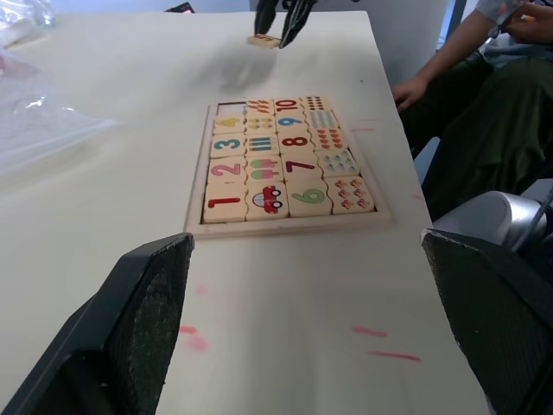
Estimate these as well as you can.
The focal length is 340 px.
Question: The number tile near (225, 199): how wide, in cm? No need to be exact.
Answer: Approximately 3 centimeters.

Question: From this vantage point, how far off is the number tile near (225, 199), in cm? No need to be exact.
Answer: The camera is 23 centimeters from the number tile near (225, 199).

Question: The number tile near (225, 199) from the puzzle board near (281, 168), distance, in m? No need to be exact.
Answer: Estimated: 0.05 meters.

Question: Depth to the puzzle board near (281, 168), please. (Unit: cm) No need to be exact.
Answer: I'd say 26 centimeters.

